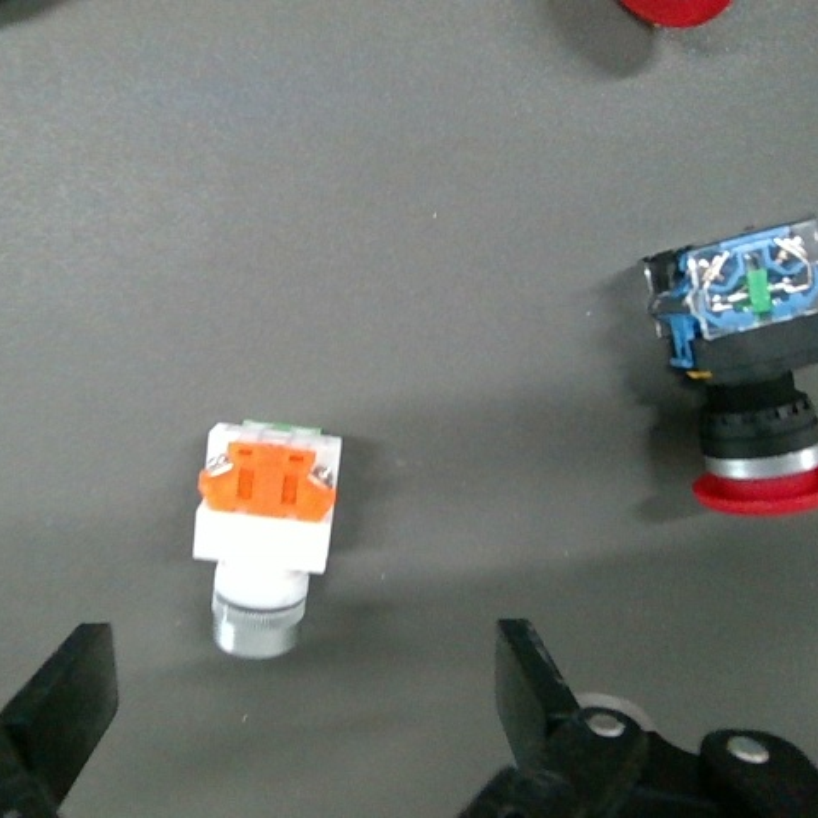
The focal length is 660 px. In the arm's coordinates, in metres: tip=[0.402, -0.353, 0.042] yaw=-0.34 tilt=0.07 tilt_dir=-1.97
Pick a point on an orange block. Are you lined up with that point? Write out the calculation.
Orange block: at (268, 512)
Where the gripper would land: (317, 587)
Error right in the picture: about -0.010 m
Error up in the picture: about 0.035 m
Picture right, in the arm's axes = (cos(yaw), sin(yaw)) = (cos(-0.34), sin(-0.34)) = (0.943, -0.333)
Picture up, in the arm's axes = (-sin(yaw), cos(yaw)) = (0.333, 0.943)
Move = error right * picture right + error up * picture up = -0.010 * (0.943, -0.333) + 0.035 * (0.333, 0.943) = (0.002, 0.036) m
Target = tip + move = (0.402, -0.353) + (0.002, 0.036) = (0.404, -0.317) m
Distance to move = sqrt(0.002^2 + 0.036^2) = 0.036 m
Lined up (within 0.02 m)? 0.036 >= 0.02, so no
